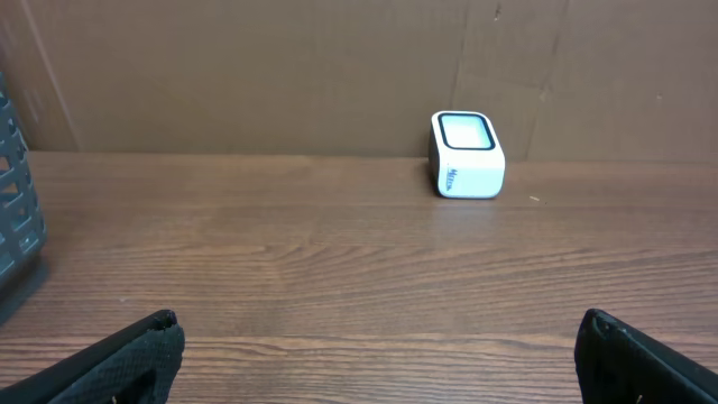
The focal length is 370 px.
Could you estimate how far point (x=62, y=346) is from the camera? ~280mm
Tell me how far into the scene point (x=543, y=55) sits, measured from the camera. ~552mm
How far away from the viewer does point (x=502, y=62) sit? ~557mm
For this image, determine the depth of point (x=305, y=266). ~372mm
distance camera point (x=565, y=120) ~602mm
How far is point (x=672, y=195) to point (x=543, y=55)? ~283mm
what depth is point (x=329, y=102) at ~592mm
How far are point (x=305, y=266) and point (x=502, y=62) from each other? ~433mm
